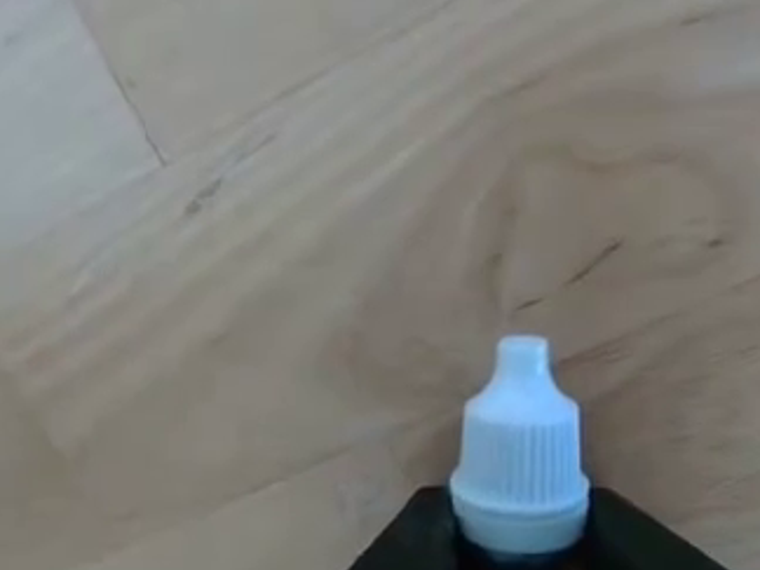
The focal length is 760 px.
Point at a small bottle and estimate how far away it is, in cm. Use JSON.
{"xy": [521, 484], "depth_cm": 9.0}
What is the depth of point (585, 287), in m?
0.089
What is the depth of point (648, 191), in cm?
8.4
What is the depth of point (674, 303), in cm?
8.8
